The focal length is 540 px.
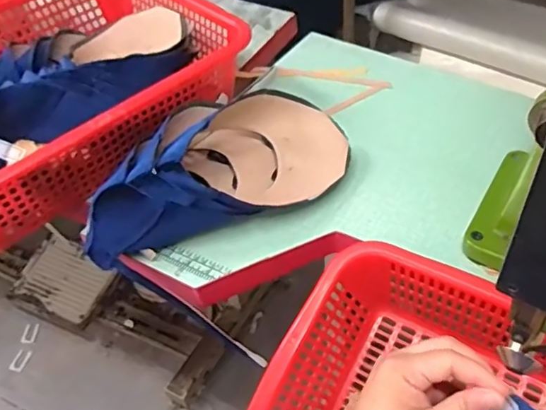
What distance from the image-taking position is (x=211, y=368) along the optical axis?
4.183 feet

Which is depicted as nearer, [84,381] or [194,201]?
[194,201]

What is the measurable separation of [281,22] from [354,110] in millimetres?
262

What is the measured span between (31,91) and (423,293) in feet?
1.546

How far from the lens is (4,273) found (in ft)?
5.006

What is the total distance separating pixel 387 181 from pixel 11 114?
40.9cm

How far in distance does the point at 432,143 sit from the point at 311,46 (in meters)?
0.275

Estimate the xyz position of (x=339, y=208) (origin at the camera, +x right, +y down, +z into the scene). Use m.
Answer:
(0.081, 0.004, 0.635)

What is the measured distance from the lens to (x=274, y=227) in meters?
0.621

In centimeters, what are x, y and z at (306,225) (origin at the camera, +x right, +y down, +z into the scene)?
(4.1, 2.3, 62.0)

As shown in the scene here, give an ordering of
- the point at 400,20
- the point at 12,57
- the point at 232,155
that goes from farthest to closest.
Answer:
the point at 400,20 > the point at 12,57 > the point at 232,155

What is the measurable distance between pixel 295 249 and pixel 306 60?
1.195ft

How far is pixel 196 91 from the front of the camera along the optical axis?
0.695 m

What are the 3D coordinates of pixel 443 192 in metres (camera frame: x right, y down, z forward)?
(0.212, -0.016, 0.647)

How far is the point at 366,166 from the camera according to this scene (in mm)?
681

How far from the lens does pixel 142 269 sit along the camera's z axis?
0.591 metres

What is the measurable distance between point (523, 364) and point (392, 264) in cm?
25.6

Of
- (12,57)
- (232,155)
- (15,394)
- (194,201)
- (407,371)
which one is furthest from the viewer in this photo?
(15,394)

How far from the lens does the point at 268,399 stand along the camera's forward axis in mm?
559

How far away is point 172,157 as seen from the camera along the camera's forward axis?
1.916ft

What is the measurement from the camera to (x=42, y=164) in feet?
1.948

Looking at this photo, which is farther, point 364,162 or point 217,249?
point 364,162

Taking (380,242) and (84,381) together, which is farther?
(84,381)
